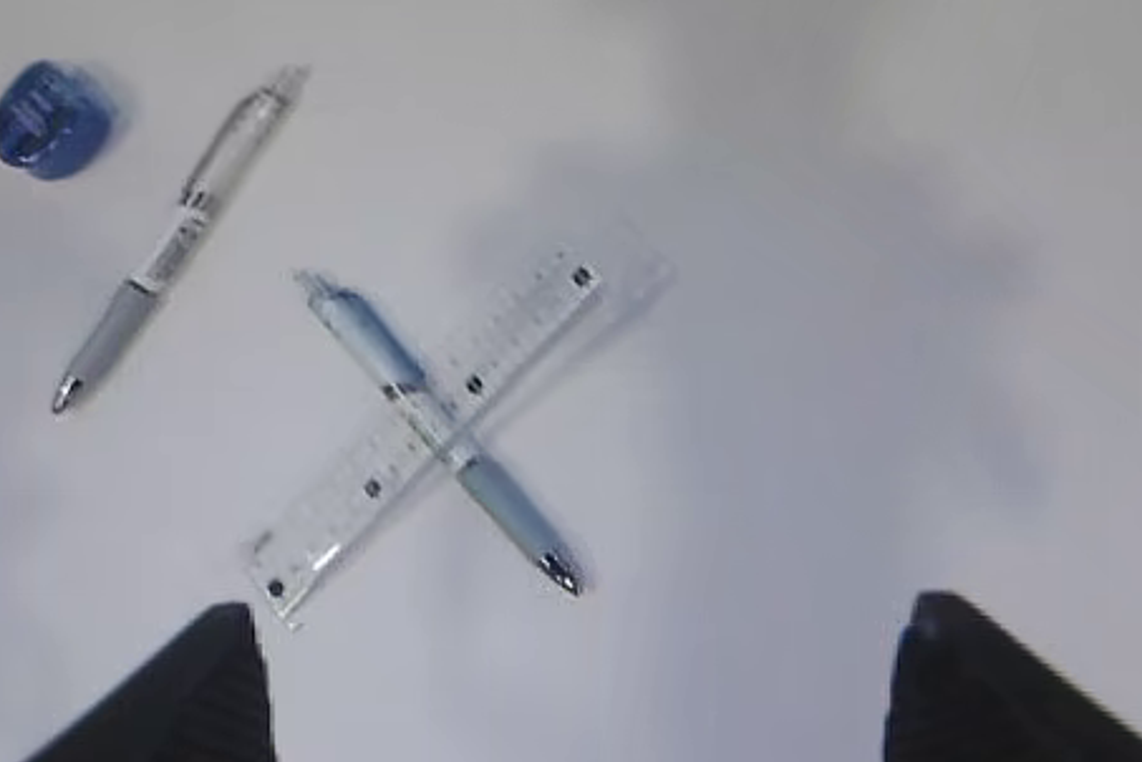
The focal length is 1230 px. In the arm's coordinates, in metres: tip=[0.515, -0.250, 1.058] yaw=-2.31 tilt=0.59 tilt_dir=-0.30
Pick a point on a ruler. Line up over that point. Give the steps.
Ruler: at (530, 321)
Spot straight below the gripper: (792, 540)
Error right in the picture ~ -0.079 m
Error up in the picture ~ 0.069 m
Picture right, in the arm's axes = (cos(yaw), sin(yaw)) = (cos(-2.31), sin(-2.31)) = (-0.674, -0.739)
Picture up, in the arm's axes = (-sin(yaw), cos(yaw)) = (0.739, -0.674)
Move = error right * picture right + error up * picture up = -0.079 * (-0.674, -0.739) + 0.069 * (0.739, -0.674) = (0.104, 0.012) m
Goal = tip + move = (0.515, -0.250) + (0.104, 0.012) = (0.619, -0.238) m
Distance to move = sqrt(0.104**2 + 0.012**2) = 0.105 m
Lined up already (within 0.02 m)? 0.105 >= 0.02, so no
